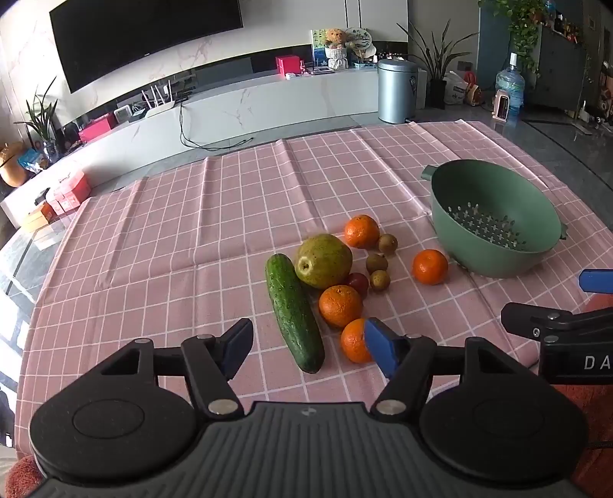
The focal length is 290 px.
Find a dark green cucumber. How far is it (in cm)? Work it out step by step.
Location: (297, 322)
Edges: (277, 320), (310, 307)
Size in the image = sqrt((310 - 277)^2 + (320 - 307)^2) = 35 px
True size ≈ 3.6 cm
Depth = focal length * true size / size in the image = 290 * 3.6 / 35 = 29.8 cm
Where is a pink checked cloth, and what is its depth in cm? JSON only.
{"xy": [164, 258], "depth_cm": 39.6}
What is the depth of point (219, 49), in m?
1.409
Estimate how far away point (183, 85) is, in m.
1.488
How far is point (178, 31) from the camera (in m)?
1.168
